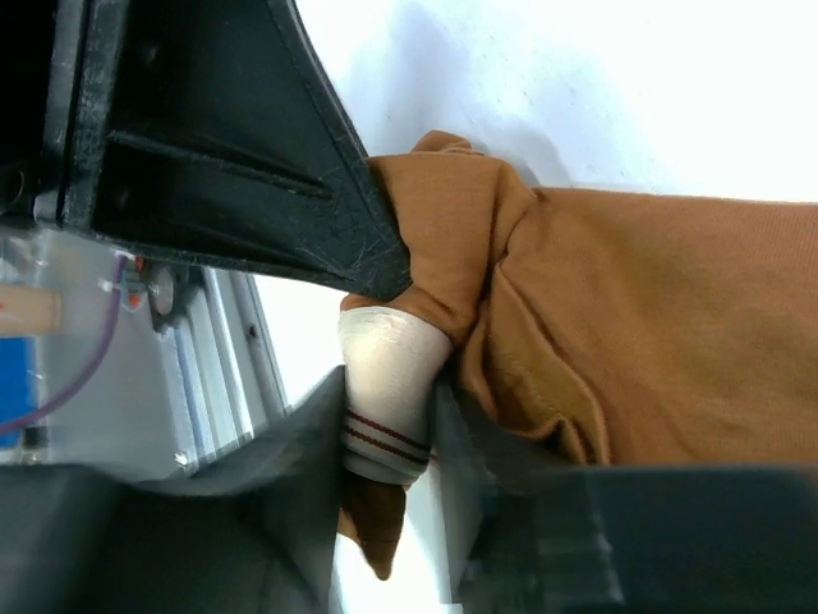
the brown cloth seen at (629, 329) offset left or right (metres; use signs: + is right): 0.053
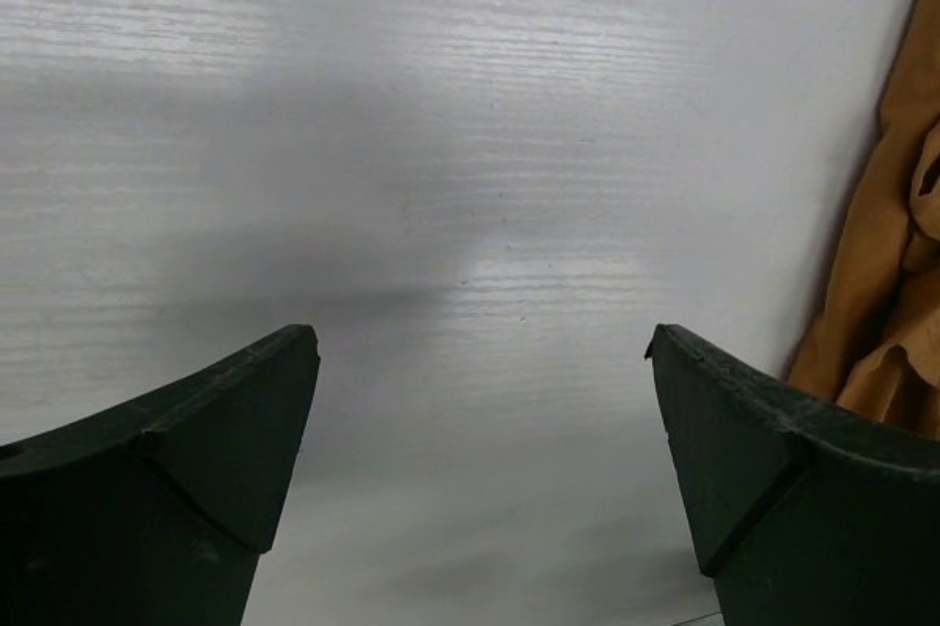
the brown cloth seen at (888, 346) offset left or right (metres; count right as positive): 0.154
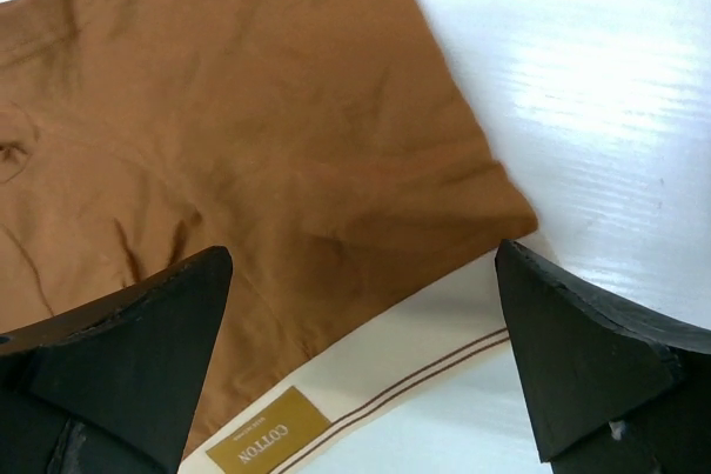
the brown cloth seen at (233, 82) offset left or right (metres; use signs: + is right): -0.047
